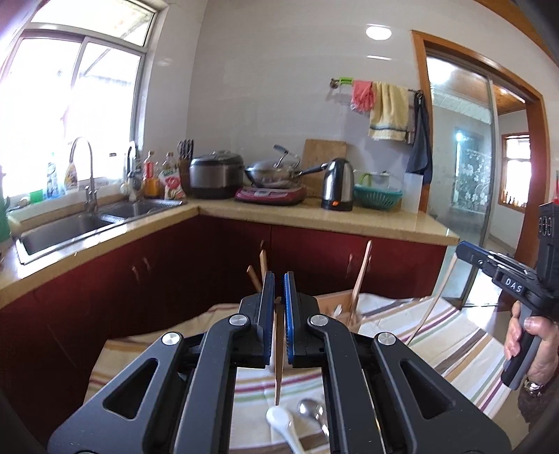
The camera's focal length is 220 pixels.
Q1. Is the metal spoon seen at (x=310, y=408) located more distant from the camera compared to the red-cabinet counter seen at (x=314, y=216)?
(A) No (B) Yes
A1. A

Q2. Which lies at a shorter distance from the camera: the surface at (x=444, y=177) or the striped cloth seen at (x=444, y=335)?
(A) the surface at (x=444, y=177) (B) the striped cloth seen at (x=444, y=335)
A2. B

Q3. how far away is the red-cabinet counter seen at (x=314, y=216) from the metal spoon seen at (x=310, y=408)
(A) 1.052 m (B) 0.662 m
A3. B

